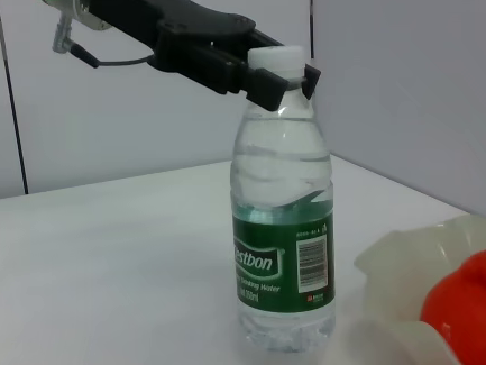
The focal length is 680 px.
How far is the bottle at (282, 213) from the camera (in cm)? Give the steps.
Real span: about 19.0 cm
Endpoints: (279, 47), (285, 352)
Apparent span = sqrt((285 - 279)^2 + (352 - 47)^2) = 305 px
Depth = focal length * real span / apparent span = 680 * 19.0 / 305 = 42.4 cm
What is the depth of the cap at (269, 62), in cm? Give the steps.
Real span: about 3.3 cm
Endpoints: (248, 62), (305, 62)
Apparent span = 305 - 248 = 57 px
Depth = focal length * real span / apparent span = 680 * 3.3 / 57 = 39.4 cm
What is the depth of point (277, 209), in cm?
40.4
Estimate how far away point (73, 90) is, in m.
0.84
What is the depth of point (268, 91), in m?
0.39
